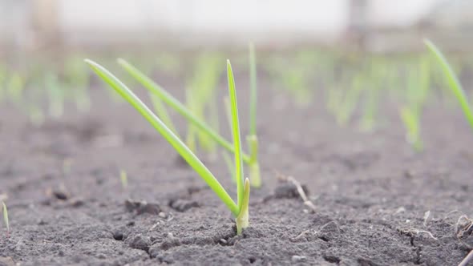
* **Distance (the green sprout located at (187, 152), the thin green stalk located at (238, 159)):** 0.031 m
* **camera-to-thin green stalk located at (238, 159) distance:** 0.422 m
* **the green sprout located at (187, 152) depth value:** 0.408 m
* **Euclidean distance the soil clod located at (142, 207) to the point at (288, 199):** 0.101 m
* **depth reading for the soil clod located at (142, 207):** 0.499 m
* **the point at (288, 199) depth estimate:** 0.520 m
